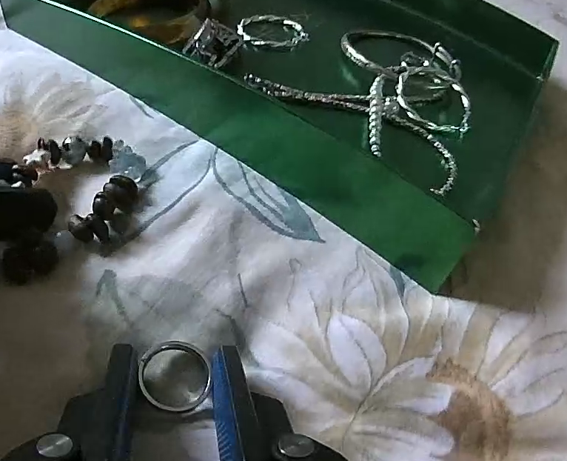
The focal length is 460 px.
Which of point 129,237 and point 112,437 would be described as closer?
point 112,437

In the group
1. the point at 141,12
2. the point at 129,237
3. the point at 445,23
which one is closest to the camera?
the point at 129,237

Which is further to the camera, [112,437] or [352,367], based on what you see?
[352,367]

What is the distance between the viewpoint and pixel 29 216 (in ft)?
0.43

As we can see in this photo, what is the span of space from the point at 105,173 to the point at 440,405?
13.8cm

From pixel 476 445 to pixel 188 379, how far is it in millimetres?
83

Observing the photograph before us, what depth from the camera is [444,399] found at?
0.387 feet

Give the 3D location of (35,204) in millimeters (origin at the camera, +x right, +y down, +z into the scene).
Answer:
(-80, -9, 133)

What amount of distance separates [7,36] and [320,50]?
0.19 metres

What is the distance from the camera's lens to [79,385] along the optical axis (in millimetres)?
108

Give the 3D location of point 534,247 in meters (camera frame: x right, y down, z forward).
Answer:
(0.100, 0.006, 0.160)

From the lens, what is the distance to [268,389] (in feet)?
0.38

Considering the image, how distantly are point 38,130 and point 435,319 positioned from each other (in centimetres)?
17.0

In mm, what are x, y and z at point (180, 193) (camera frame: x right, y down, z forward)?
(-36, -13, 158)

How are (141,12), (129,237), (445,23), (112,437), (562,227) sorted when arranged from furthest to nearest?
(445,23) > (141,12) > (562,227) > (129,237) > (112,437)

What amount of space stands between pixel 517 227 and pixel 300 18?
7.20 inches

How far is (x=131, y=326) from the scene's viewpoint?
0.12 metres

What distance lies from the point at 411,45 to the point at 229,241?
19.2cm

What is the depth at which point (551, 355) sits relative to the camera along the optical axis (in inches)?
5.06

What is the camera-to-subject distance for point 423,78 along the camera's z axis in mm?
231

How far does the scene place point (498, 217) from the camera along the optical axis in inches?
6.63

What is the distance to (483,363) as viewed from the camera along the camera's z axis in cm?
12.6

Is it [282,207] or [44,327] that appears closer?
[44,327]
